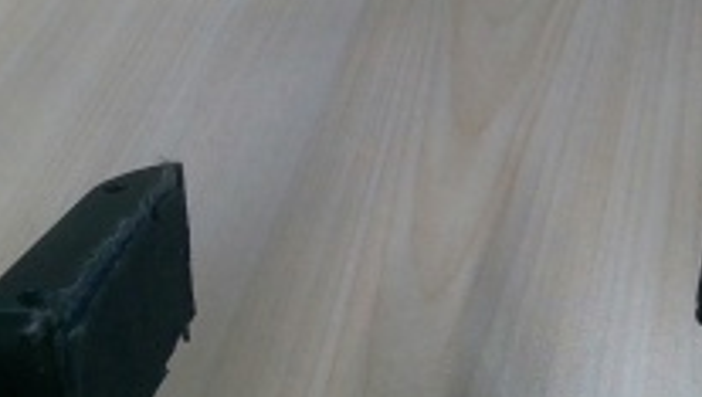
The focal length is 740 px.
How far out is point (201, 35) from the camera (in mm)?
197

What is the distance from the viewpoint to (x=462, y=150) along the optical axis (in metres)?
0.180

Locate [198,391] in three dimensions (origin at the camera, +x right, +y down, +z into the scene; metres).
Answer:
(-0.031, 0.039, 0.154)

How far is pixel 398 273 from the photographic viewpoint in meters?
0.166

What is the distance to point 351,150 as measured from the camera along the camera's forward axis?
0.591ft

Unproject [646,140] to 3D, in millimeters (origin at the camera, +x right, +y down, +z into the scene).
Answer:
(75, -15, 182)

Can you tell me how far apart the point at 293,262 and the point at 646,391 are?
0.080 meters

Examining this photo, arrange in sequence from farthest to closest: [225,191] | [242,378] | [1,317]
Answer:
[225,191], [242,378], [1,317]

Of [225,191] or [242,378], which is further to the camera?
[225,191]

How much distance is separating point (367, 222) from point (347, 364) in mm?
33

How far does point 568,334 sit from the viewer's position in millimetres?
159

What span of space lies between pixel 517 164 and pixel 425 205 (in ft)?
0.084

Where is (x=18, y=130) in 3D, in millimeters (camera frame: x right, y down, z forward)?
(-81, -17, 183)

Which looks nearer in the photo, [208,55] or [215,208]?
[215,208]

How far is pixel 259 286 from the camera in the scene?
16.4 cm

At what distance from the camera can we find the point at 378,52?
194 millimetres

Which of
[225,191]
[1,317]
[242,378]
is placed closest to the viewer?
[1,317]

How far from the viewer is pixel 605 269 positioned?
0.166 metres

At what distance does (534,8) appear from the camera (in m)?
0.202

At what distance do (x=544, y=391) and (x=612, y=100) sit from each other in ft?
0.260

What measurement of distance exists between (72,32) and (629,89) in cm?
14.8

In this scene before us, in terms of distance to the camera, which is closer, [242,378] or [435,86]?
[242,378]

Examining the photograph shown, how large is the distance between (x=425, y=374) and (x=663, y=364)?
5.1 centimetres
